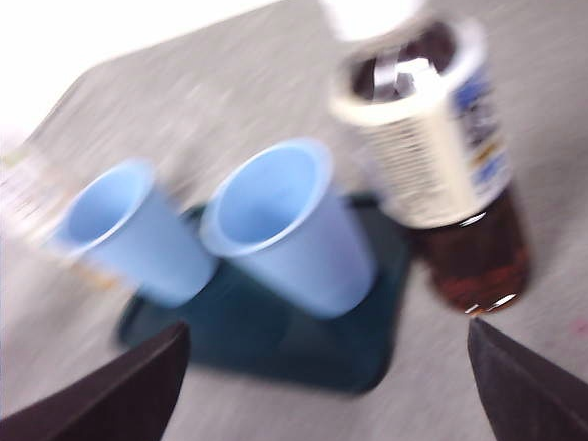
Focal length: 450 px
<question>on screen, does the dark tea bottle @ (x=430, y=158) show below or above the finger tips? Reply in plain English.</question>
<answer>In the image, the dark tea bottle @ (x=430, y=158) is above the finger tips.</answer>
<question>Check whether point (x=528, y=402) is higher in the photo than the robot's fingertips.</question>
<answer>No.</answer>
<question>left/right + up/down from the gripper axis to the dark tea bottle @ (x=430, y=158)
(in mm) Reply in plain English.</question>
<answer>The in-plane displacement from the gripper axis to the dark tea bottle @ (x=430, y=158) amounts to 40 mm right and 32 mm up.</answer>
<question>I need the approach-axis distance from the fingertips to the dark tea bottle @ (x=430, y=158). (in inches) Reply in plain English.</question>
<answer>To be level with the dark tea bottle @ (x=430, y=158), the gripper must still advance 2.9 in.</answer>
